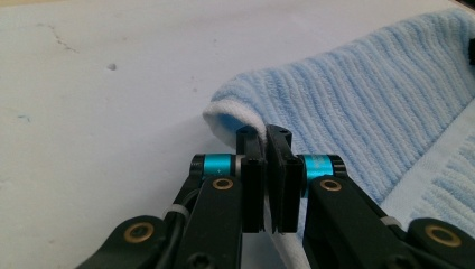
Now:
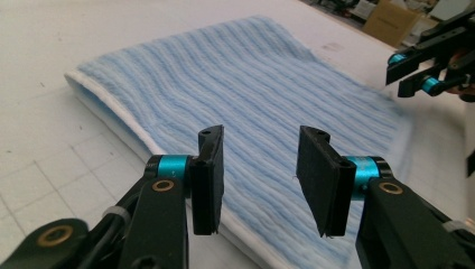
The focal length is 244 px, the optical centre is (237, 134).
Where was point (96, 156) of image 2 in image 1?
out of view
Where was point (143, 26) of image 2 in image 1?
[288, 60]
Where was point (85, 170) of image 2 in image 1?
out of view
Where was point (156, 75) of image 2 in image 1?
hidden
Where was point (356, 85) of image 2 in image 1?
out of view
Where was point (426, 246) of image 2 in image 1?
on the gripper
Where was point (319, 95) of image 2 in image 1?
out of view
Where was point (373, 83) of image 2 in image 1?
out of view
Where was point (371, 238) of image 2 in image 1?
on the gripper
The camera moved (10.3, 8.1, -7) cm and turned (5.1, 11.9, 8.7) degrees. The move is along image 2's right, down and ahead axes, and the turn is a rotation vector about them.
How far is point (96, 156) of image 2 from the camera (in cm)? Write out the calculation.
In image 1: out of view, so can't triangulate
Depth by eye ~ 15.5 cm
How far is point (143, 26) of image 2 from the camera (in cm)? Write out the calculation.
In image 1: (288, 60)
Lens distortion: small
Without the rotation = (288, 60) rotated by (-5.1, -11.9, -8.7) degrees = (227, 81)
Shift in x = 227 - 143 = 84 px
Pixels from centre = 227 - 237 = -10 px
Depth = (focal length * move right - pixels from centre * move ahead) / shift = (244 * 10.3 - (-10) * (-7)) / 84 = (2513.2 - 70) / 84 = 2443.2 / 84 = 29.1 cm
